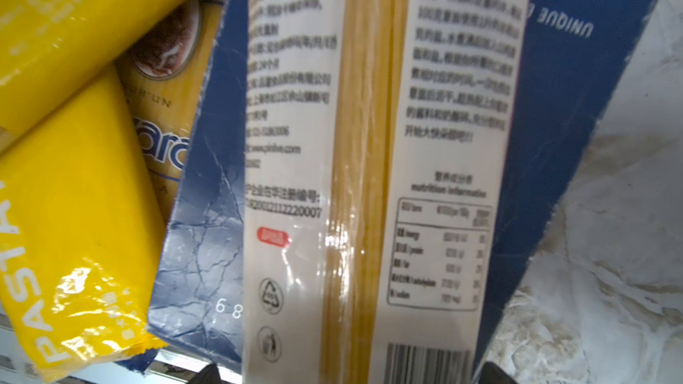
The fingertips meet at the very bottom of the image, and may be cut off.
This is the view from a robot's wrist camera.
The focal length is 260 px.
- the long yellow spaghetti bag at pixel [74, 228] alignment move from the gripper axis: 13.1 centimeters to the left; 3.3 centimeters up.
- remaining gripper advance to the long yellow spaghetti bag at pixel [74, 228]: 4.7 centimeters.
